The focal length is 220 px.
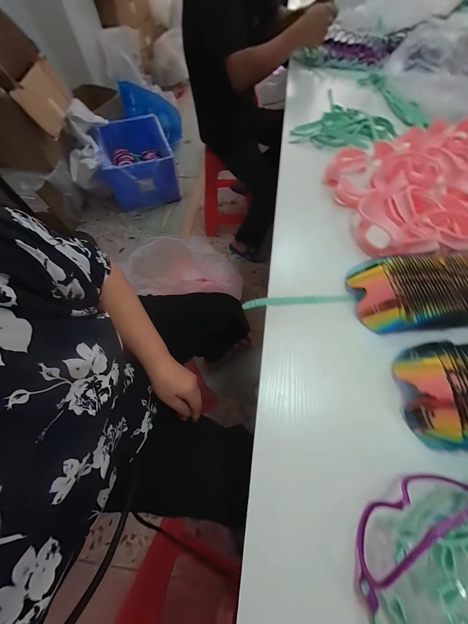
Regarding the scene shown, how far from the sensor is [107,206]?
1437 mm

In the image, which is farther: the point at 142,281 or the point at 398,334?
the point at 142,281

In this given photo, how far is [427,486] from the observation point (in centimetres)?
24.8

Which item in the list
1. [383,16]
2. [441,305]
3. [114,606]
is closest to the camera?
[441,305]

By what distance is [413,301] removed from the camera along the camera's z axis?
1.073ft

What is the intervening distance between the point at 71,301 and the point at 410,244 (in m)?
0.497

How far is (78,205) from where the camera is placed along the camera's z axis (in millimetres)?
1349

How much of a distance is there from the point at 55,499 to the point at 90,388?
9.5 cm

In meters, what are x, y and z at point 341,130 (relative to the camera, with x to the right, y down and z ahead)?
(0.284, -0.482, 0.581)

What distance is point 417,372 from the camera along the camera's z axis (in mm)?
300

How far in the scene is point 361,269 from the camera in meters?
0.377

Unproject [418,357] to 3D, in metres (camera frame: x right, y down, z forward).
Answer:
(0.257, 0.063, 0.305)

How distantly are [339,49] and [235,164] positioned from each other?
2.301 feet

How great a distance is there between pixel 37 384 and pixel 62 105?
5.204 ft

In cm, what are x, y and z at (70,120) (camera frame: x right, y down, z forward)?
(-91.8, -107.6, 123.3)

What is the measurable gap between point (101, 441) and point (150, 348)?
0.136 metres

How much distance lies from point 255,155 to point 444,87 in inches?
35.80

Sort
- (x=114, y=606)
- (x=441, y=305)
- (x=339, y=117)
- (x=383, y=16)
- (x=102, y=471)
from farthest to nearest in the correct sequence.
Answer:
(x=383, y=16) → (x=114, y=606) → (x=339, y=117) → (x=441, y=305) → (x=102, y=471)

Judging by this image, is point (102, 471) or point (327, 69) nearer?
point (102, 471)

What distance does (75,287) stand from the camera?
225mm

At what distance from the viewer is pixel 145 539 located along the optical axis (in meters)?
0.782

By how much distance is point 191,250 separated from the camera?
0.872 m

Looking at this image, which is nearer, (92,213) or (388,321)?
(388,321)
